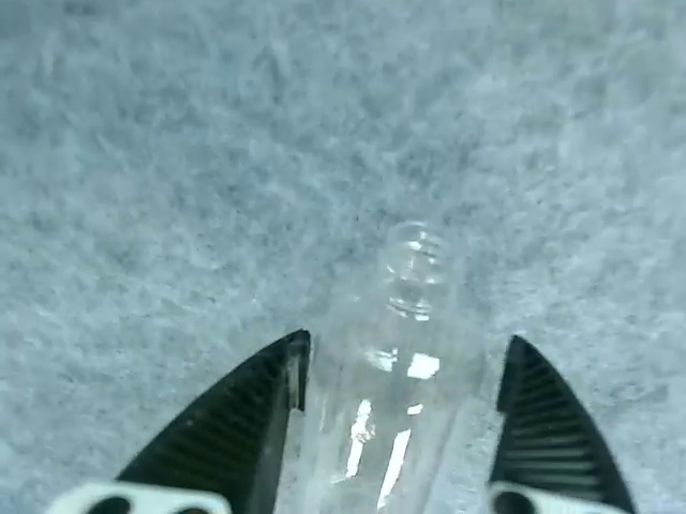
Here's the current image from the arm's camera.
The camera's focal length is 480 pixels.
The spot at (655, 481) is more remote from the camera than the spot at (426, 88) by two inches.
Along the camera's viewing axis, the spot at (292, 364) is four inches out.
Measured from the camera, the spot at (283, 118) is four inches away.
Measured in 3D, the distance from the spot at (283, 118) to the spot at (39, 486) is seven inches.
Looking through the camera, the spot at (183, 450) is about three inches away.
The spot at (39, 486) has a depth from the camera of eight inches.
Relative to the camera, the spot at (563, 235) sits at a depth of five inches.
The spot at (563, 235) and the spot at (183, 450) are four inches apart.
